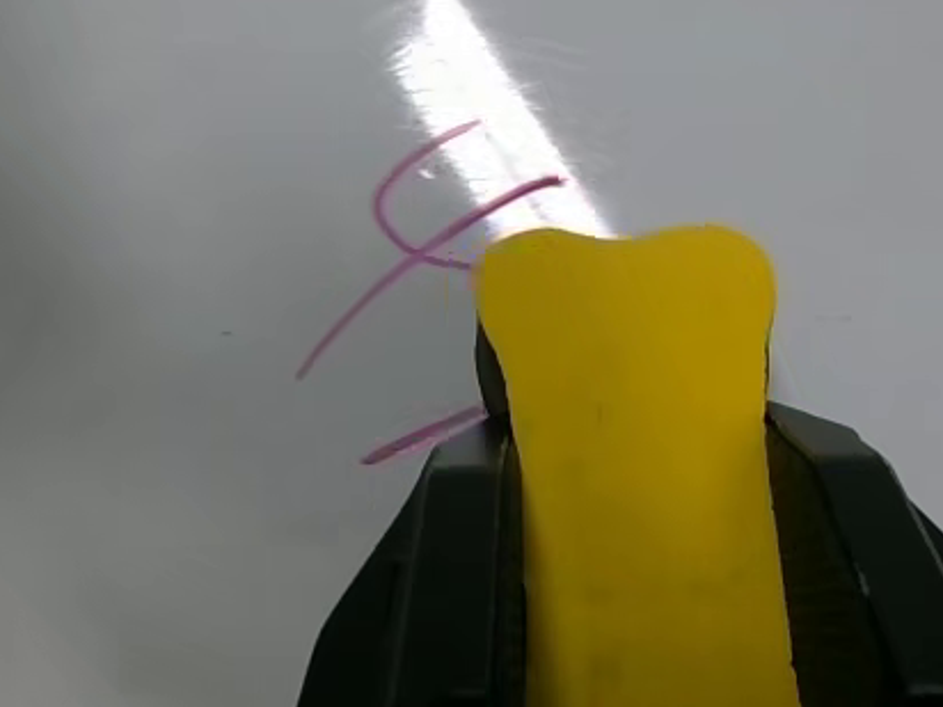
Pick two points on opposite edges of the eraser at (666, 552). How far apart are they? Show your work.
Physical size: about 2.4 cm
Endpoints: (528, 563), (777, 545)
Apparent size = sqrt((777 - 528)^2 + (563 - 545)^2) = 250 px
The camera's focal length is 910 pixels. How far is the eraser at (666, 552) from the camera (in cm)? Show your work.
Depth = focal length * physical size / apparent size = 910 * 2.4 / 250 = 8.7 cm
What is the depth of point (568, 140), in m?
0.14
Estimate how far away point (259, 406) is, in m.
0.13
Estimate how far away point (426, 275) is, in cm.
13.9
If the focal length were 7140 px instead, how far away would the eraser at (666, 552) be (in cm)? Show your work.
Depth = focal length * physical size / apparent size = 7140 * 2.4 / 250 = 68.5 cm
